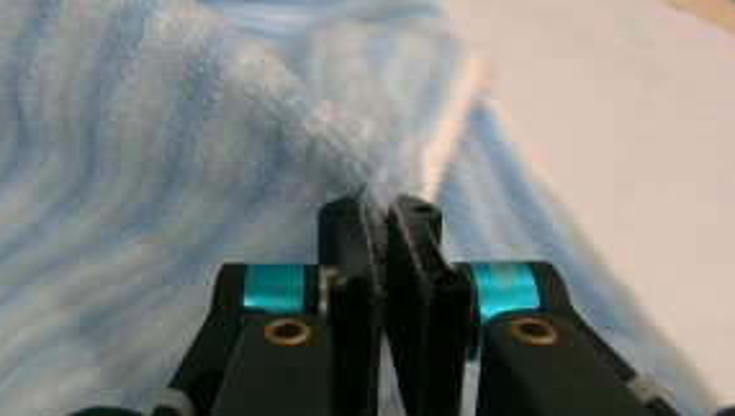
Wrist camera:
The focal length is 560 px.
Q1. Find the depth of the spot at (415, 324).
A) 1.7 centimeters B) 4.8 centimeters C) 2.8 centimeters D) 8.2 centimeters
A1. D

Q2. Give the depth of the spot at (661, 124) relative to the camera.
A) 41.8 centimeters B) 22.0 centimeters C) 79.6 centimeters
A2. B

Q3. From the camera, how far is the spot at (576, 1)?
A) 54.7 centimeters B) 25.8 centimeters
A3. B

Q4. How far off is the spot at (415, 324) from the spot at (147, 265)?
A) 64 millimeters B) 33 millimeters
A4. A

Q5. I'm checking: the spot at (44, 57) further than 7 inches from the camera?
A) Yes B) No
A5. B

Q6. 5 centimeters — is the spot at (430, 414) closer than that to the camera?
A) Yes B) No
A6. B

